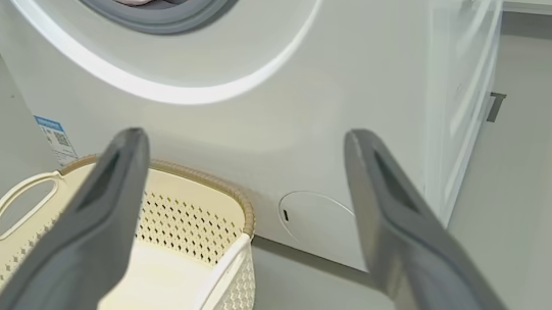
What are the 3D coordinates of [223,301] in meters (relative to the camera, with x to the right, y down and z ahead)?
(-0.051, 0.141, 0.494)

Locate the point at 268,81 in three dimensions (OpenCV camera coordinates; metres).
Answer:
(-0.008, -0.074, 0.500)

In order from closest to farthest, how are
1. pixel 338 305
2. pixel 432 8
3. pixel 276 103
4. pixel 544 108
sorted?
1. pixel 432 8
2. pixel 276 103
3. pixel 338 305
4. pixel 544 108

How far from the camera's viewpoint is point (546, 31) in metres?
1.10

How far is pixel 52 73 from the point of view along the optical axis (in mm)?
661

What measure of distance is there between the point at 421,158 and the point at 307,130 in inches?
4.44

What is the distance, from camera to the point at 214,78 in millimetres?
551

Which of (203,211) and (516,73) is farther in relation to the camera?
(516,73)

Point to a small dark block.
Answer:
[496, 107]

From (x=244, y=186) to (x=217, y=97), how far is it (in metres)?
0.13

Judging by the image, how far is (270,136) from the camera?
0.55m

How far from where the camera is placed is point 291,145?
548mm

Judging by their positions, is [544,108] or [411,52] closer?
[411,52]

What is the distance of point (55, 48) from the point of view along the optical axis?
2.055 ft

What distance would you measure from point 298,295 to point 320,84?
0.976ft

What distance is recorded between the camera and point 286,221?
643mm

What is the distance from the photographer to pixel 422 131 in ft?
1.53

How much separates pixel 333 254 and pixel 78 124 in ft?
1.31
